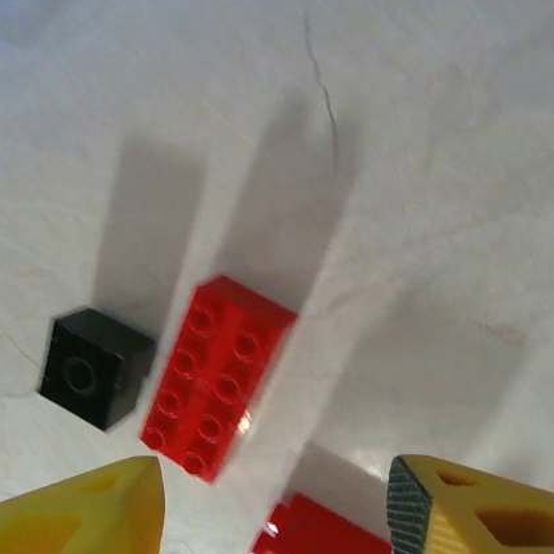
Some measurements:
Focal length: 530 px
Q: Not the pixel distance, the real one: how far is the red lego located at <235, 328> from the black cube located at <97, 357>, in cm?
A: ~5.2 centimeters
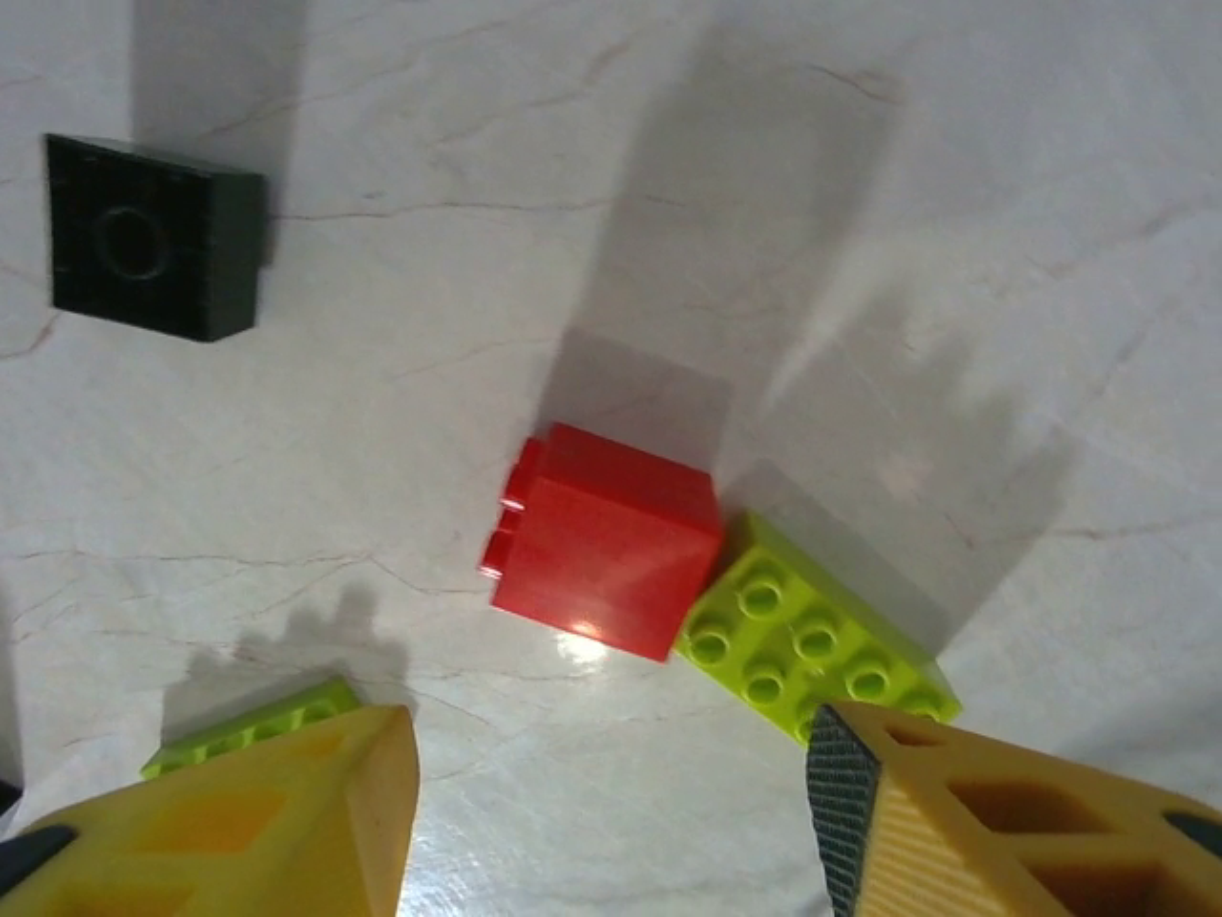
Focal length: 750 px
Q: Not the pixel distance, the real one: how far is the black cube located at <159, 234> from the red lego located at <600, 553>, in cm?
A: ~10.2 centimeters
